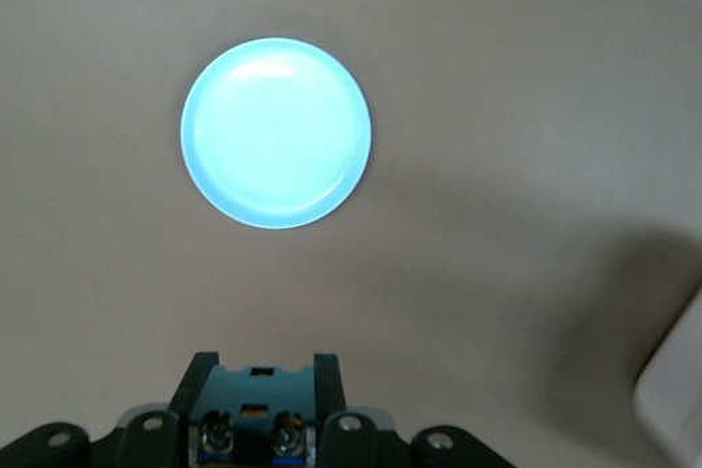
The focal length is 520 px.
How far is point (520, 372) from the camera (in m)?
0.561
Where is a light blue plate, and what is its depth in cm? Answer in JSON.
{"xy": [275, 117], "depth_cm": 51.7}
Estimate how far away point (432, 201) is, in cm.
53.1
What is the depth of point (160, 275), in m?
0.560
